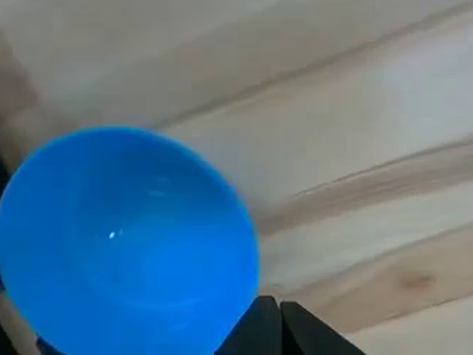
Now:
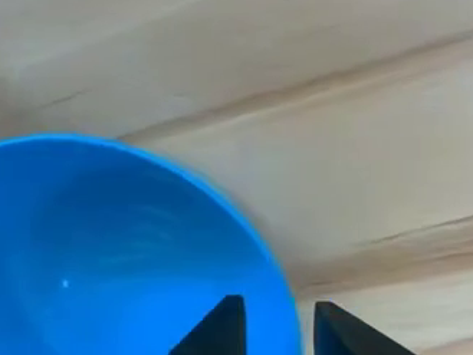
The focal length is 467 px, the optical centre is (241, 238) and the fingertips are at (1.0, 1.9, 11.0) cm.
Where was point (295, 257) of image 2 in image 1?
[257, 203]
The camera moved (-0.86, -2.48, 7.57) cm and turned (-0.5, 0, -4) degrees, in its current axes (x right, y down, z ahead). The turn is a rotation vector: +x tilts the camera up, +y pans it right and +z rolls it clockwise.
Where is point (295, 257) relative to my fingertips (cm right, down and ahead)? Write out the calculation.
In image 1: (257, 203)
Lens distortion: small
With the camera's turn undone = (257, 203) rotated by (0.5, 0, 4) degrees = (260, 200)
Shift in y = 200 - 257 = -57 px
Pixels from centre = 200 - 238 = -38 px
Depth = (focal length × move down - pixels from centre × move ahead) / shift = (467 × (-2.48) - (-38) × 7.57) / (-57) = (-1158.16 - (-287.66)) / (-57) = -870.5 / (-57) = 15.3 cm
Right of the camera = (x - centre x) × depth / focal length = (295 - 241) × 15.3 / 467 = 1.8 cm
Down from the camera = (y - centre y) × depth / focal length = (257 - 238) × 15.3 / 467 = 0.6 cm
Offset = (right, down, depth) - fingertips = (1.8, 0.6, 15.3) - (1.0, 1.9, 11.0) = (0.8, -1.3, 4.3) cm
Would the fingertips close on that exact spot? no
